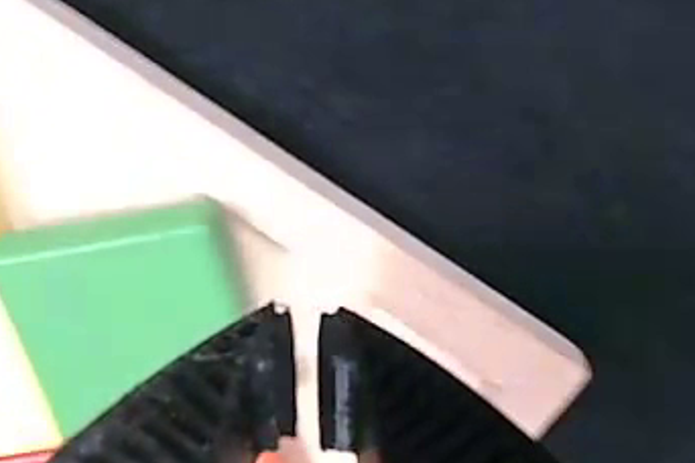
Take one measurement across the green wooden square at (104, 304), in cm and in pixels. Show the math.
Real size ≈ 3.8 cm
Endpoints: (21, 342), (234, 246)
Size in the image = √((234 − 21)² + (342 − 246)²) = 234 px
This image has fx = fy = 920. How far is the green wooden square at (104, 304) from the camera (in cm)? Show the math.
Depth = focal length × real size ÷ size in the image = 920 × 3.8 ÷ 234 = 14.9 cm
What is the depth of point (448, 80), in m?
0.14
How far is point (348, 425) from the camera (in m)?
0.12
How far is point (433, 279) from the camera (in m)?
0.14
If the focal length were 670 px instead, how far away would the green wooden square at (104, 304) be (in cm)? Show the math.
Depth = focal length × real size ÷ size in the image = 670 × 3.8 ÷ 234 = 10.9 cm
